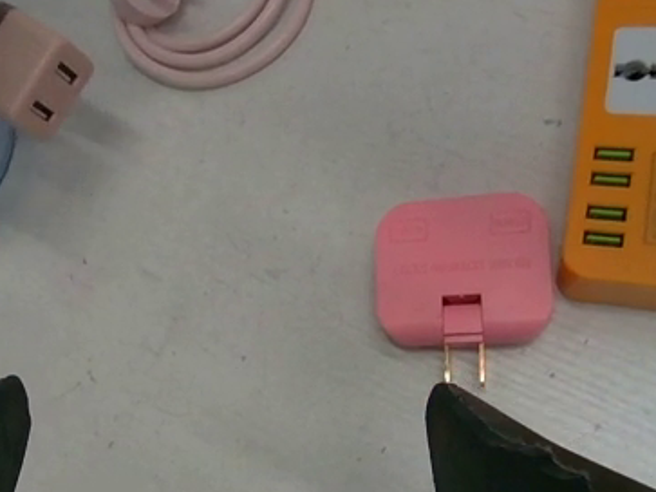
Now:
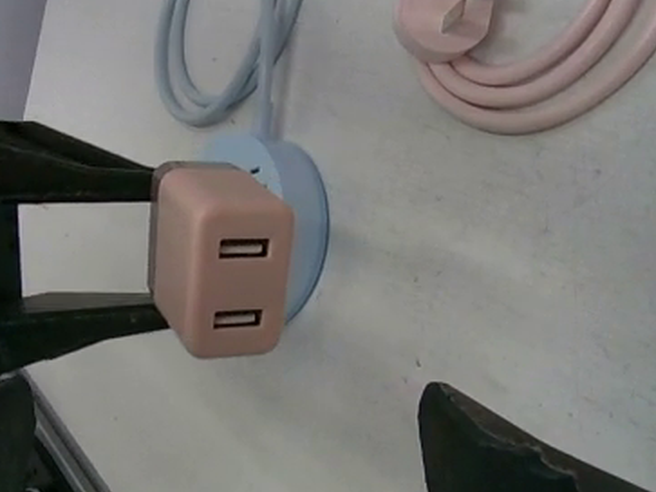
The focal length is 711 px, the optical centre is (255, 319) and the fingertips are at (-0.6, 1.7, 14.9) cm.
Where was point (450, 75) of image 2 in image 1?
[142, 36]
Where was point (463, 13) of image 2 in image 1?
out of view
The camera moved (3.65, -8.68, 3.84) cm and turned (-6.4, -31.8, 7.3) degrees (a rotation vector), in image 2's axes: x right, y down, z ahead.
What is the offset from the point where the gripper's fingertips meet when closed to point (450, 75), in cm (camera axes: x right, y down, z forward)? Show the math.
Same point in image 1: (142, 36)
Lens distortion: small
Without the rotation = (142, 36) rotated by (6.4, 31.8, -7.3) degrees = (511, -90)
Disparity in y = -90 - 75 = -165 px
Pixels from centre = -90 - 319 = -409 px
Depth = (focal length * move down - pixels from centre * move ahead) / disparity = (711 * (-8.68) - (-409) * 3.84) / (-165) = (-6171.48 - (-1570.56)) / (-165) = -4600.92 / (-165) = 27.9 cm
Right of the camera = (x - centre x) * depth / focal length = (450 - 255) * 27.9 / 711 = 7.7 cm
Down from the camera = (y - centre y) * depth / focal length = (75 - 319) * 27.9 / 711 = -9.6 cm
From the fingertips = (right, down, depth) - fingertips = (7.7, -9.6, 27.9) - (-0.6, 1.7, 14.9) = (8.3, -11.3, 13.0) cm
Between the fingers? no
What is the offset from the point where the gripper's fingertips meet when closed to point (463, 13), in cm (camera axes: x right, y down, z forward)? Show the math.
Same point in image 1: out of view, so can't triangulate
Depth by eye: about 25.8 cm
Right of the camera = (x - centre x) * depth / focal length = (463 - 255) * 25.8 / 711 = 7.5 cm
Down from the camera = (y - centre y) * depth / focal length = (13 - 319) * 25.8 / 711 = -11.1 cm
From the fingertips = (right, down, depth) - fingertips = (7.5, -11.1, 25.8) - (-0.6, 1.7, 14.9) = (8.1, -12.8, 10.9) cm
Between the fingers? no
